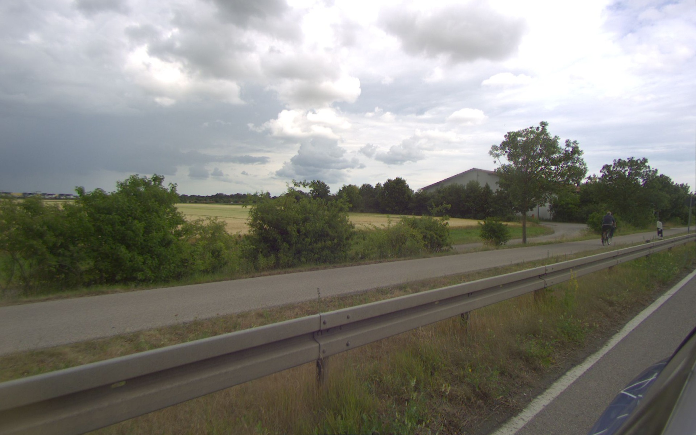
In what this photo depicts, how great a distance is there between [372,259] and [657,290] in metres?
6.81

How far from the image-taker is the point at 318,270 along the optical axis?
9195 millimetres

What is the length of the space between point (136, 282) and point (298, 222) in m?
4.66

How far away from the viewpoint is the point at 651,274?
302 inches

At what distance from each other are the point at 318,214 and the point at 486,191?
181 feet

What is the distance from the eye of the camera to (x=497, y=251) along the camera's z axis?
1482 cm

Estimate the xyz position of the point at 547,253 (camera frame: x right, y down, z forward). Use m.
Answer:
(7.99, 1.53, 14.08)

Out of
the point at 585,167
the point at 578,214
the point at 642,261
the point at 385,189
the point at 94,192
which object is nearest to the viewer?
the point at 94,192

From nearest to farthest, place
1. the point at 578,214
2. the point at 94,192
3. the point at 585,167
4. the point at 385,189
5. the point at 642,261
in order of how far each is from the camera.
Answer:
the point at 94,192 → the point at 642,261 → the point at 585,167 → the point at 578,214 → the point at 385,189

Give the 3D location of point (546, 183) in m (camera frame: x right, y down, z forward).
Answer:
(10.61, -1.51, 18.79)

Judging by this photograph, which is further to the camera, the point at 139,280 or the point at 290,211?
the point at 290,211

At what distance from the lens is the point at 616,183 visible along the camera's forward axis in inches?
1704

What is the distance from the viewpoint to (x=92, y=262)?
292 inches

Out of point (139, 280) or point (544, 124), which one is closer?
point (139, 280)

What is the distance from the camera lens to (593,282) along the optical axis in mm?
6654

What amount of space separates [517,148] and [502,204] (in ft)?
134

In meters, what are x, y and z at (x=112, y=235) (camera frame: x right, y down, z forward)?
(-4.88, 0.44, 7.61)

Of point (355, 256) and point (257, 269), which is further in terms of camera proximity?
point (355, 256)

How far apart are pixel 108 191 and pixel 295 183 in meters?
4.60

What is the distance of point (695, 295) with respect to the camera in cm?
665

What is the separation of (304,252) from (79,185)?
5.50m

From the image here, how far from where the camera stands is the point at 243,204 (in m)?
10.9

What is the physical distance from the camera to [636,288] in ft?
21.7
